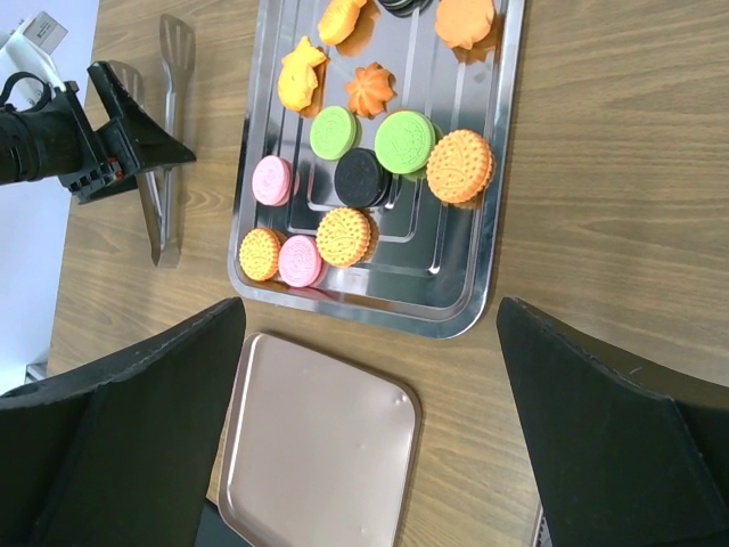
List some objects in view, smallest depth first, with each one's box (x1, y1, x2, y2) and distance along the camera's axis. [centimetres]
1. orange round biscuit: [427, 130, 495, 204], 29.3 cm
2. orange round biscuit: [435, 0, 495, 50], 30.1 cm
3. silver metal tray: [229, 0, 525, 338], 31.9 cm
4. green round cookie: [375, 111, 436, 174], 32.1 cm
5. black round cookie: [334, 148, 391, 209], 34.3 cm
6. orange leaf-shaped cookie: [346, 63, 395, 119], 34.8 cm
7. orange round biscuit: [317, 207, 371, 268], 34.9 cm
8. beige plastic tray: [219, 334, 421, 547], 36.4 cm
9. green round cookie: [310, 106, 358, 161], 36.6 cm
10. pink round cookie: [279, 235, 322, 288], 38.0 cm
11. yellow cookie: [278, 36, 328, 112], 38.5 cm
12. orange round biscuit: [239, 228, 281, 281], 40.3 cm
13. pink round cookie: [252, 155, 292, 206], 40.4 cm
14. metal tongs: [109, 14, 196, 267], 51.6 cm

